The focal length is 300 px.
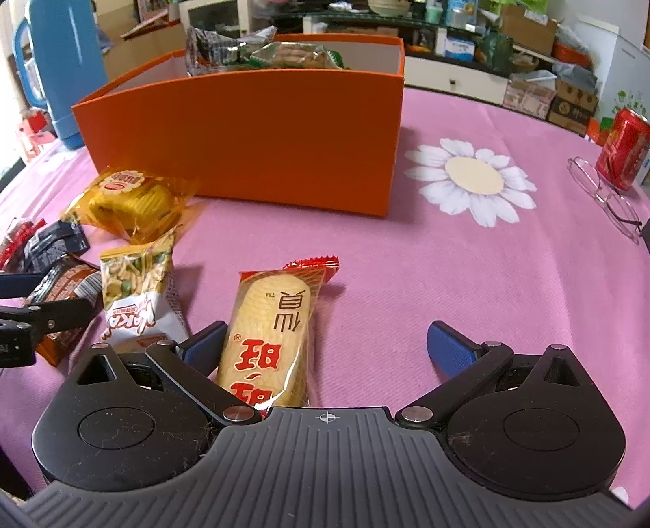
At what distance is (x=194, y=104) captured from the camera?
16.6 centimetres

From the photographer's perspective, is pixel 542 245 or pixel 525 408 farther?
pixel 542 245

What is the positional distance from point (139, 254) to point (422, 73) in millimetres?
1491

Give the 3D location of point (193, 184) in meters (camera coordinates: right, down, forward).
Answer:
(-0.109, -0.055, 0.218)

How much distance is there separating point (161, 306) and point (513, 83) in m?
1.615

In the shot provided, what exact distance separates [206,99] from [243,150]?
4.4 centimetres

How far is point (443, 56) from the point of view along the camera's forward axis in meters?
1.164

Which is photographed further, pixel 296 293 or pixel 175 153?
pixel 175 153

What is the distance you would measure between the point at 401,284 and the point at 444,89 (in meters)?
1.456

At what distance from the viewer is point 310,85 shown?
5.84 inches

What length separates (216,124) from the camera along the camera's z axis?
0.578ft

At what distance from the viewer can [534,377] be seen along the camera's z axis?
0.061 m

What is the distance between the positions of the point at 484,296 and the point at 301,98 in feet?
0.526

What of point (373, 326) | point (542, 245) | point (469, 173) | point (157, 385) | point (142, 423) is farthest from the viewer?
point (469, 173)

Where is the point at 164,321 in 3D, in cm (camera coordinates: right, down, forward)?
(-8.5, 3.4, 13.5)

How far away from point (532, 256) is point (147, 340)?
254mm

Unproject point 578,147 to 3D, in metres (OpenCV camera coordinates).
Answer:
(0.391, -0.170, 0.340)

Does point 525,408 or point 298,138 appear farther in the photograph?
point 298,138

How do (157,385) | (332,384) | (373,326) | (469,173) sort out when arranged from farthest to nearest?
(469,173) → (373,326) → (332,384) → (157,385)

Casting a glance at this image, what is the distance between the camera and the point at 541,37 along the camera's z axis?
95.5 centimetres

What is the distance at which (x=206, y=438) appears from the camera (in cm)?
4.8

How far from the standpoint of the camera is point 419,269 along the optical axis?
185 millimetres

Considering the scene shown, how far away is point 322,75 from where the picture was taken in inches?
5.63
